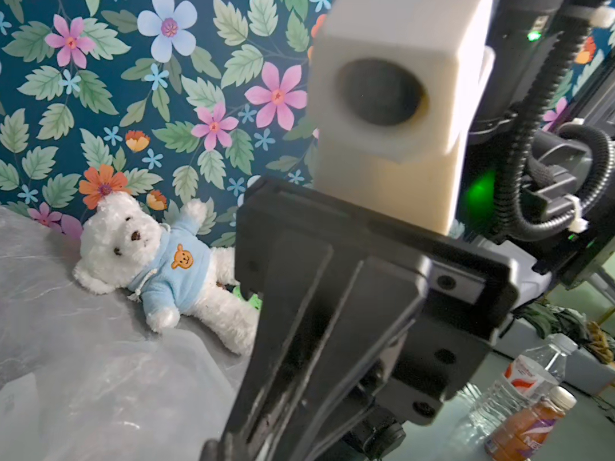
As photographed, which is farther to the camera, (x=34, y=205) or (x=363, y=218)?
(x=34, y=205)

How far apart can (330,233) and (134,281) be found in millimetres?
479

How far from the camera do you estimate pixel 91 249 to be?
1.636ft

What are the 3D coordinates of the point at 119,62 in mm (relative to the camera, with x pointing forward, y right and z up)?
(550, -289, 243)

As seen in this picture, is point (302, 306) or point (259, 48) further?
point (259, 48)

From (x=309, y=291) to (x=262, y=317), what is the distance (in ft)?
0.06

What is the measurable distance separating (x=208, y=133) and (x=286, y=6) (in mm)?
212

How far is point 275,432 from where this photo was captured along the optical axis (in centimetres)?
10.4

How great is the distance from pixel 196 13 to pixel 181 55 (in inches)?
2.35

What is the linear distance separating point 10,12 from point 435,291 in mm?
663

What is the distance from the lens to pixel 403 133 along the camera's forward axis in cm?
9.6

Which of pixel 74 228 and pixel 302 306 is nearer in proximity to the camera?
pixel 302 306

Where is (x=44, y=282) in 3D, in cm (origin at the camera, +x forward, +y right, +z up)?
(46.4, -35.9, -6.7)

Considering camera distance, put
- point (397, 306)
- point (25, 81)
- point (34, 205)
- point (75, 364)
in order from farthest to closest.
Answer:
1. point (34, 205)
2. point (25, 81)
3. point (75, 364)
4. point (397, 306)

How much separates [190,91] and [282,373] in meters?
0.57

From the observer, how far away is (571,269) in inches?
16.64

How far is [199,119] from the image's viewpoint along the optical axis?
0.61 meters

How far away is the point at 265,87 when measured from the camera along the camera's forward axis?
61.8 centimetres

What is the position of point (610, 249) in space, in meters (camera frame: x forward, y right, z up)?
(0.418, 0.273, -0.017)

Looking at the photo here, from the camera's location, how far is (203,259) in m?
0.58

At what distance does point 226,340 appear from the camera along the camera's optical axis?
22.55 inches

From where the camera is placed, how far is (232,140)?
0.64 m

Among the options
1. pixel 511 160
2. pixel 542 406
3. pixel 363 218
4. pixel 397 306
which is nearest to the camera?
pixel 397 306
